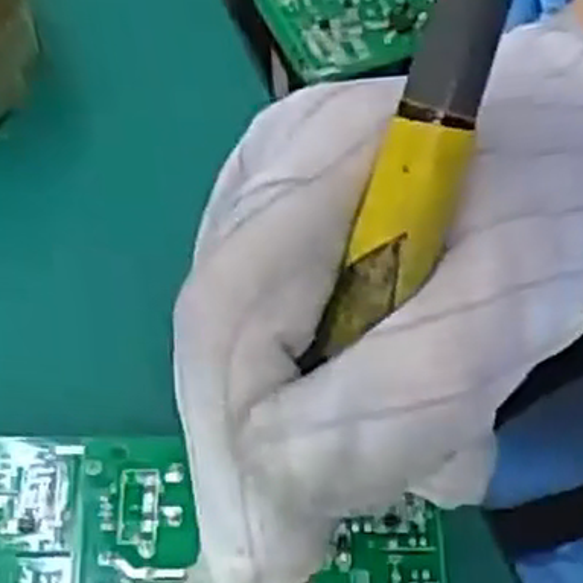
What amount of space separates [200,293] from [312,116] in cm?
3.8

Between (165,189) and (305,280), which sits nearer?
(305,280)

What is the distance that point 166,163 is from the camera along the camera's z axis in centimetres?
33.3

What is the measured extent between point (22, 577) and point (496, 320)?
0.125 m

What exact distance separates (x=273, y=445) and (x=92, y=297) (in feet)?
0.500

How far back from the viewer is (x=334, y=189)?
0.186 metres

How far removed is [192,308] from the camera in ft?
0.599

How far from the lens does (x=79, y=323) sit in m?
0.302

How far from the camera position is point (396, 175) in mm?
179

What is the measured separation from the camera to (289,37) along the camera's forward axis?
36.3cm

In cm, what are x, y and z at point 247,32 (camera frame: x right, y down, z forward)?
(-1.5, -8.6, 36.5)

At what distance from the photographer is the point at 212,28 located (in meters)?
0.365

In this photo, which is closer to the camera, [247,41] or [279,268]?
[279,268]

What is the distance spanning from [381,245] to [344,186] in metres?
0.013

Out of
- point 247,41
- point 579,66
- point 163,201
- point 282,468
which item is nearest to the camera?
point 282,468

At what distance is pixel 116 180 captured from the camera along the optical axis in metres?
0.329

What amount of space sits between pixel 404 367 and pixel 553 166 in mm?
52

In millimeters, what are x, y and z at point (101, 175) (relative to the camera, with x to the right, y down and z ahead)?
(-58, -35, 330)

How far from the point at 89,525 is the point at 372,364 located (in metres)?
0.099

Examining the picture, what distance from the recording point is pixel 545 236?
0.621 ft

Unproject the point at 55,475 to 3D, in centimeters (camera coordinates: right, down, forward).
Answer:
(-5.5, 4.3, 24.9)

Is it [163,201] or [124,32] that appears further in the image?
[124,32]

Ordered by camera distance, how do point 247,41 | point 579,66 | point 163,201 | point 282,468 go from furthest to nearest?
point 247,41, point 163,201, point 579,66, point 282,468
